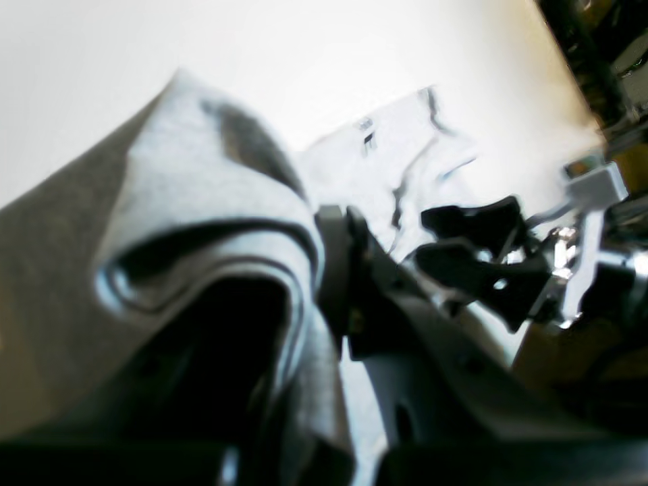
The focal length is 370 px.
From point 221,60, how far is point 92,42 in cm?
8.3

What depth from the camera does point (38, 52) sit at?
18.5cm

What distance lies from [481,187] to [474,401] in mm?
474

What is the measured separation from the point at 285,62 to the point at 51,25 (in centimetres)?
16.2

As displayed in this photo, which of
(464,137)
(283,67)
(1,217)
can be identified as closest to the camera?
(1,217)

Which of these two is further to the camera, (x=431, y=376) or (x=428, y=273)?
(x=428, y=273)

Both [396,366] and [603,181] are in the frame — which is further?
[603,181]

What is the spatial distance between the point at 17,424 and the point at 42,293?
0.158ft

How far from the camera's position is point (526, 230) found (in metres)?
0.358

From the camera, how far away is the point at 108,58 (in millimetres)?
208

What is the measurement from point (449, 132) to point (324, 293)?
42.9 centimetres

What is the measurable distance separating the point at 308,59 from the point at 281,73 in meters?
0.042

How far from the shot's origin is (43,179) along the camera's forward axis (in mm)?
169

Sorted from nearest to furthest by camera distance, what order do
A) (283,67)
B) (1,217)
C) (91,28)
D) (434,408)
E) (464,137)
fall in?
(434,408) < (1,217) < (91,28) < (283,67) < (464,137)

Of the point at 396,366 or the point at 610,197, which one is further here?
the point at 610,197

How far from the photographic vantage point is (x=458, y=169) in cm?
45.7

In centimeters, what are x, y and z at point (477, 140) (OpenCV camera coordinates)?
(21.6, -14.5, 52.2)

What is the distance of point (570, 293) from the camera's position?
0.852 feet

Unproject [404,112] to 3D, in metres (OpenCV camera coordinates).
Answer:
(0.089, -0.144, 0.407)

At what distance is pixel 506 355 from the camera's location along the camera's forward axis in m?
0.401

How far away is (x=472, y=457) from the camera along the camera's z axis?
0.130 feet

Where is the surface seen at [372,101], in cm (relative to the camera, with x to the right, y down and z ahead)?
(4.9, -14.2, 37.1)

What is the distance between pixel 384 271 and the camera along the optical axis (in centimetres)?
9.4
